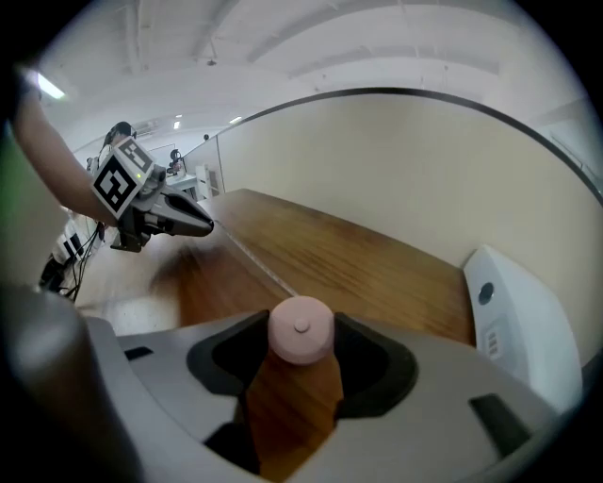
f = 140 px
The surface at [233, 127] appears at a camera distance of 17.7 in.
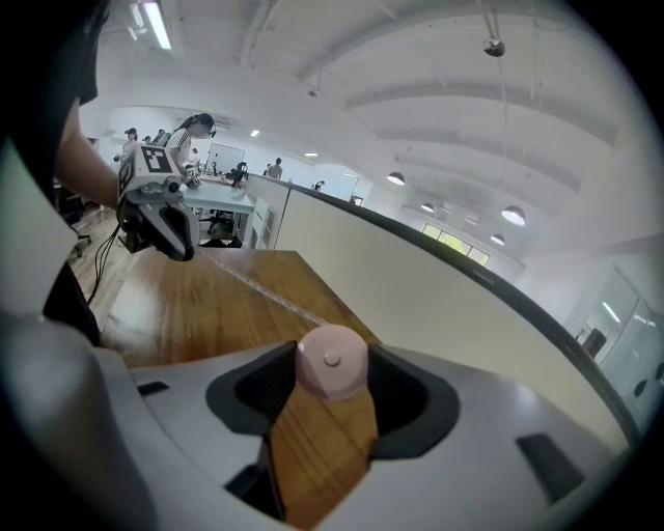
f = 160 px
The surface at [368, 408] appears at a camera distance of 8.5 in.
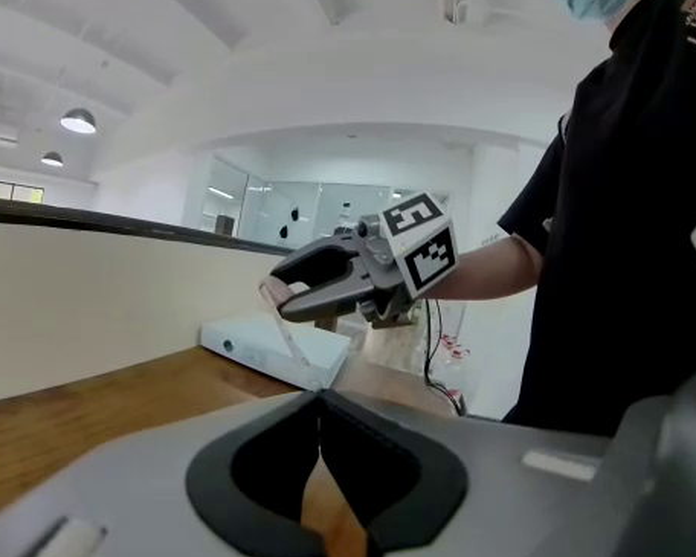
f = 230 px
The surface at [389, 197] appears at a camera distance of 143.0 in.
